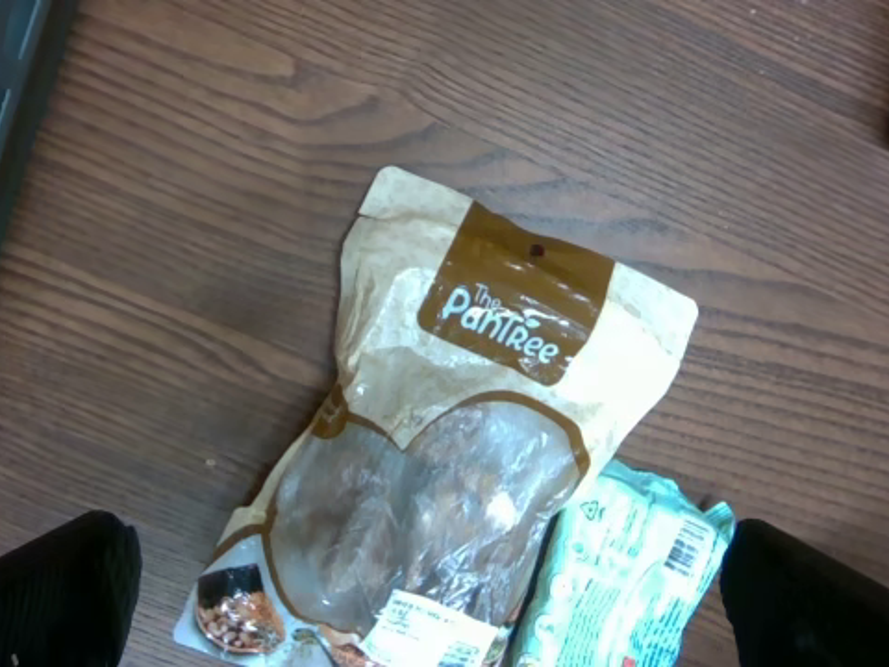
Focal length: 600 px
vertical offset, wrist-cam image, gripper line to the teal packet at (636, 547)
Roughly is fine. 0.13 m down
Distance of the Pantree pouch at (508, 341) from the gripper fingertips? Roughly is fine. 0.16 m
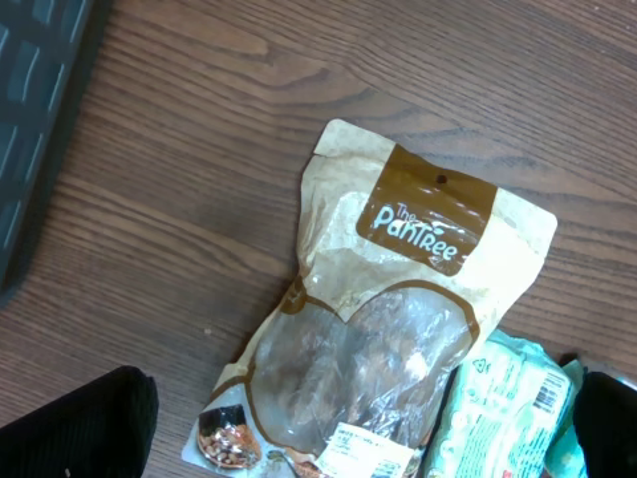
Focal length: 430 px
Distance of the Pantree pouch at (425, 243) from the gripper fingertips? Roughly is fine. 0.16 m
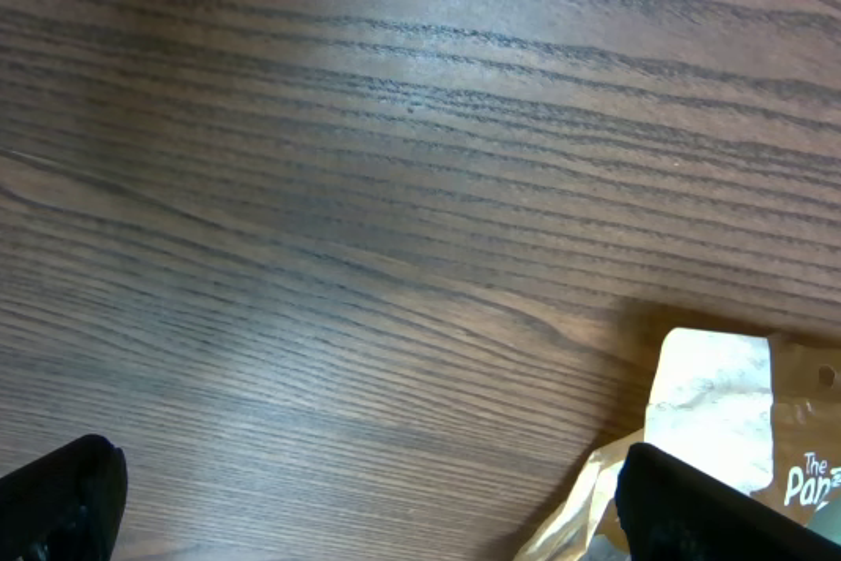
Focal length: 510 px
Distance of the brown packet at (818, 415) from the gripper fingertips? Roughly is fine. 0.19 m
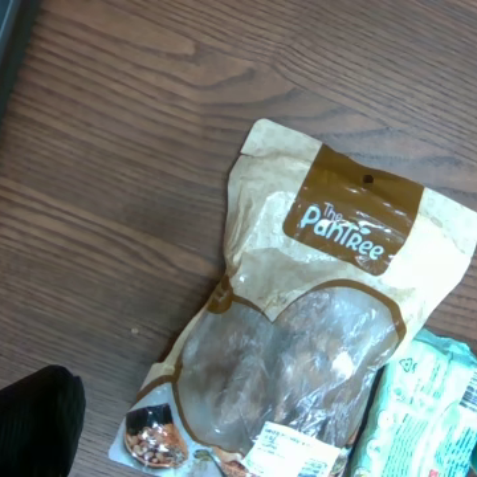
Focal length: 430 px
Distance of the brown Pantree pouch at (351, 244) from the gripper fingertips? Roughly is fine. 0.16 m
